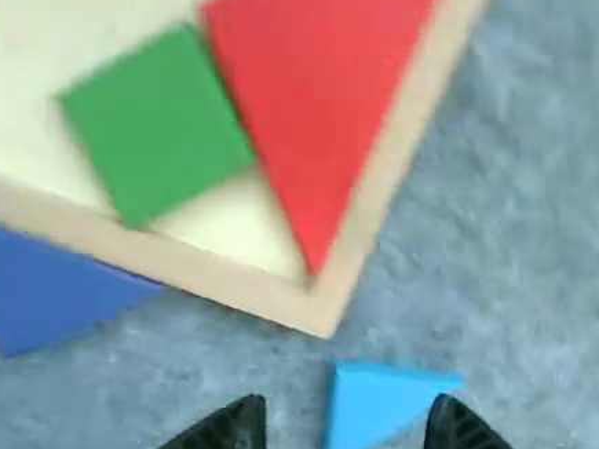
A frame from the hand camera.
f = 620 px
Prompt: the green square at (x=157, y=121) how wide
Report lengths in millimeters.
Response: ~36 millimeters

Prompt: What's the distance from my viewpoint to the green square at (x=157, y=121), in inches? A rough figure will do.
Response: ~6 inches

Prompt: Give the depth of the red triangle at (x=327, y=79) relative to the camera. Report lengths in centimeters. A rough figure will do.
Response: ~14 centimeters

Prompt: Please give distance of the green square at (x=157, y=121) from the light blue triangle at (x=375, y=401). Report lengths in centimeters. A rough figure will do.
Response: ~9 centimeters

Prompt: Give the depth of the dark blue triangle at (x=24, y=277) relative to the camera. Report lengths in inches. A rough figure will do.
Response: ~6 inches

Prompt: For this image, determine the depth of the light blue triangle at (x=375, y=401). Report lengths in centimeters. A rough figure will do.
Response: ~16 centimeters

